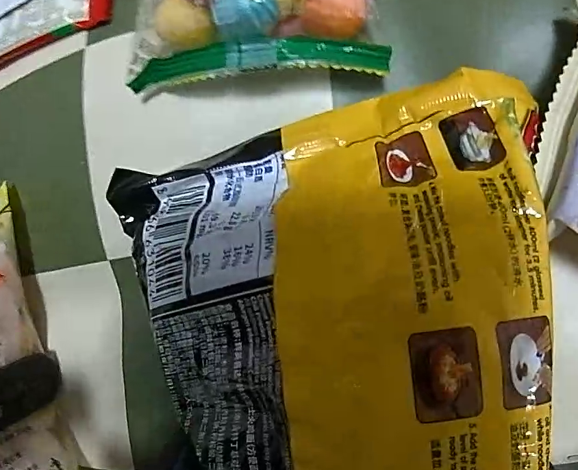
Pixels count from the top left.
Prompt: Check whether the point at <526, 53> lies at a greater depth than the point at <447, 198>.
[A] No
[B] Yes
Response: B

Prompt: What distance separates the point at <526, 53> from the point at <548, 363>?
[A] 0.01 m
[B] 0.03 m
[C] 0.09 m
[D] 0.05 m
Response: C

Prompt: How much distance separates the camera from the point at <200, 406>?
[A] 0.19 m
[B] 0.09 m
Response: B

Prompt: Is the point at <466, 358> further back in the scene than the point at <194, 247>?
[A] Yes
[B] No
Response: B

